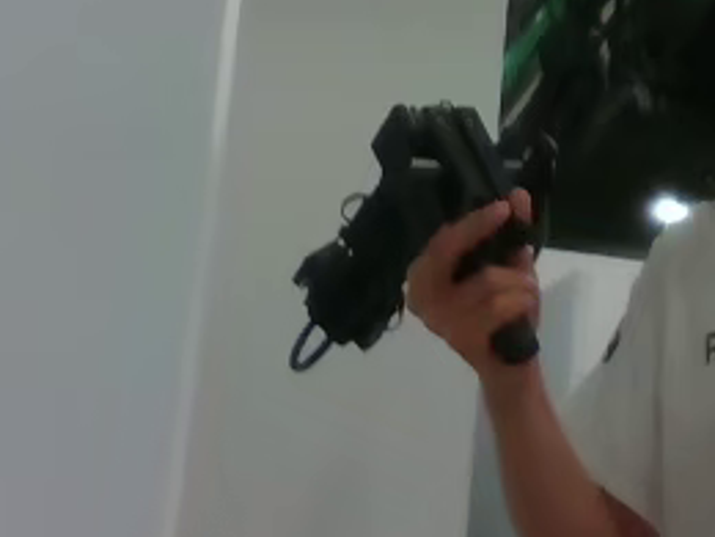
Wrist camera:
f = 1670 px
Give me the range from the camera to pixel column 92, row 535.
808 millimeters
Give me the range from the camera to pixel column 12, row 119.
834 millimeters
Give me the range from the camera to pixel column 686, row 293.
1161 millimeters
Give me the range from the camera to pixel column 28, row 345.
817 millimeters
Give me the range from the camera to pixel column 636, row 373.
1182 millimeters
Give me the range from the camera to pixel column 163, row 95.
848 millimeters
